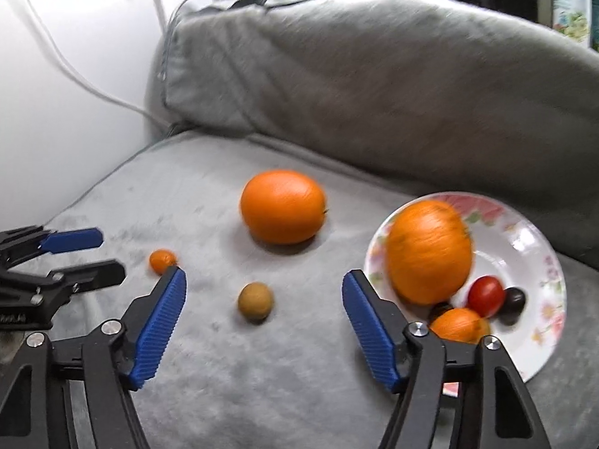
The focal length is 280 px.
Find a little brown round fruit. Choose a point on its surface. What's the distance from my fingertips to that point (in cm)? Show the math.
Where the fingertips would meet: at (263, 277), depth ≈ 12.9 cm
Little brown round fruit: at (256, 302), depth ≈ 18.7 cm
Forward = object depth - fingertip depth = 18.7 - 12.9 = 5.8 cm
Right of the fingertips ≈ -0.5 cm
Down from the fingertips ≈ 3.5 cm
Distance = √(forward² + right² + down²) = √(5.8² + (-0.5)² + 3.5²) = 6.8 cm
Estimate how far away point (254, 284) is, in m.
0.201
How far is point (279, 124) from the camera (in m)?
0.355
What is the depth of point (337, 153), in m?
0.312
